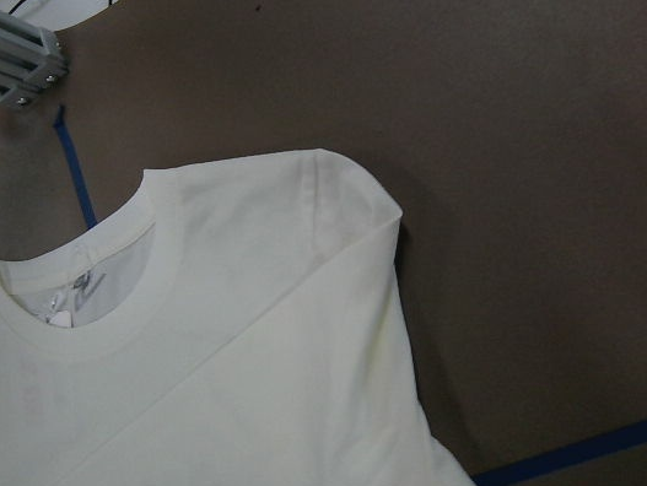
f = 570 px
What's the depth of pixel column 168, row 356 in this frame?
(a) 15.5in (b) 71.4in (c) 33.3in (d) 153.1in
a

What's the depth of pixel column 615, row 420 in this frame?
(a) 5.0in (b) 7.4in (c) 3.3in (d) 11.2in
d

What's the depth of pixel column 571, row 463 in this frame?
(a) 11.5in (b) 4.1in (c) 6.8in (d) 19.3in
a

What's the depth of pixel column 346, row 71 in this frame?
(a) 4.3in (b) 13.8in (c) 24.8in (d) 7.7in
b

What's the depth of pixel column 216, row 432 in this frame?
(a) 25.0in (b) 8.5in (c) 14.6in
c

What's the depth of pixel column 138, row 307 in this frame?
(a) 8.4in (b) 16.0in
b

